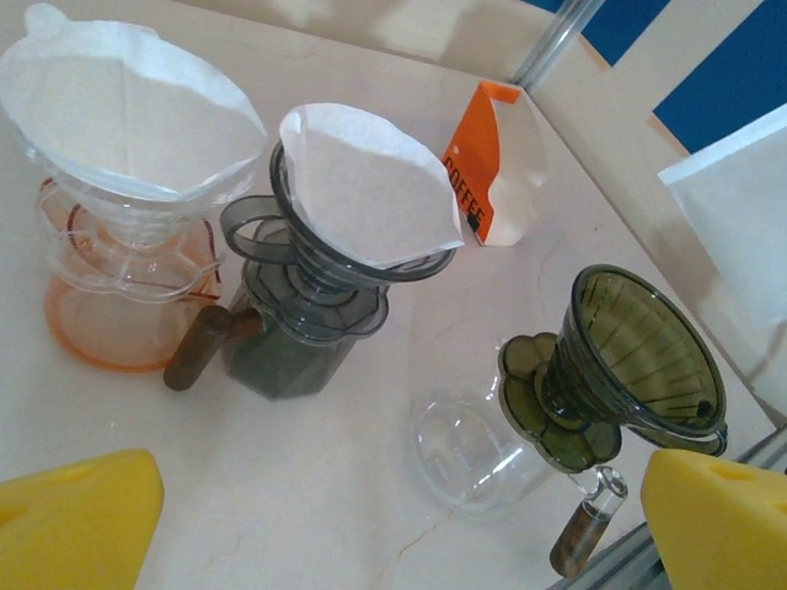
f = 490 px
The approach depth from the fingertips to the orange dripper at (123,246) is about 173 millimeters.
The arm's lateral step to align the jaws with the empty dripper at (640,350) is 151 millimeters right.
The left/right gap between the gripper fingers and the grey dripper at (326,283) measures 39 millimeters left.
To grasp the orange dripper at (123,246), the jaws have to slide left.
The approach-axis offset between the TCP and the grey dripper at (326,283) is 170 millimeters.
Along where the gripper points, the separation between its tips and the empty dripper at (640,350) is 188 millimeters.
